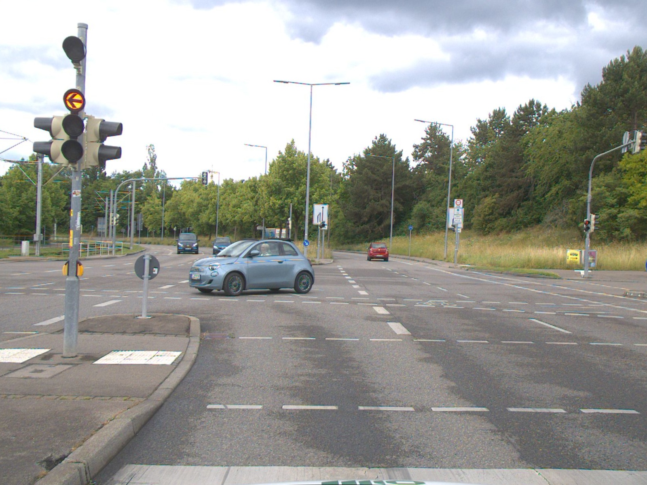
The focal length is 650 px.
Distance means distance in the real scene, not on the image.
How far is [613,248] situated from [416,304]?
33.4 meters

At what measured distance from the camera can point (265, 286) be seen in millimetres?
18202

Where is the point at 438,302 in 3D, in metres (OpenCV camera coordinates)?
(2.96, 1.46, 16.69)

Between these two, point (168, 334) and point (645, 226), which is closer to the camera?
point (168, 334)

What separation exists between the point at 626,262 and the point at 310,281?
1010 inches

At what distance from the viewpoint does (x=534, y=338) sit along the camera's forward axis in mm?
10642

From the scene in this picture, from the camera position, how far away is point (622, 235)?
158 feet

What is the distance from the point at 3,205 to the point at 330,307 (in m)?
64.8

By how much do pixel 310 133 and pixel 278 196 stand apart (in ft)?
63.1

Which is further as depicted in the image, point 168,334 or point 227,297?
point 227,297

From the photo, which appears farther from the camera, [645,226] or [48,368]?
[645,226]

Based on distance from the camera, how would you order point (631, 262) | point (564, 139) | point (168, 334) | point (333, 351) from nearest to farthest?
point (333, 351) < point (168, 334) < point (631, 262) < point (564, 139)

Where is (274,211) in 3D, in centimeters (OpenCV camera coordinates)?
(-458, -279, 6172)

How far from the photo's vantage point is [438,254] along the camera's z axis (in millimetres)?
59454

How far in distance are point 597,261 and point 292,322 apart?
99.9ft

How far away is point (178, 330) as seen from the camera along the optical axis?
410 inches

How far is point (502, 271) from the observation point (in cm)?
3577

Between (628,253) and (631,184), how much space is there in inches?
302

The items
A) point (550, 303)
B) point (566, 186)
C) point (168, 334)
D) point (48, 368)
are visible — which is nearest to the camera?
point (48, 368)

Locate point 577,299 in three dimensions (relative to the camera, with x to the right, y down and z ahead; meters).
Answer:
(7.29, 1.56, 18.59)

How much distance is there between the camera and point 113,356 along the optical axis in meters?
8.24

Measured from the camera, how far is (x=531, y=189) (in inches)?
2714

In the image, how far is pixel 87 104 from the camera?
789cm
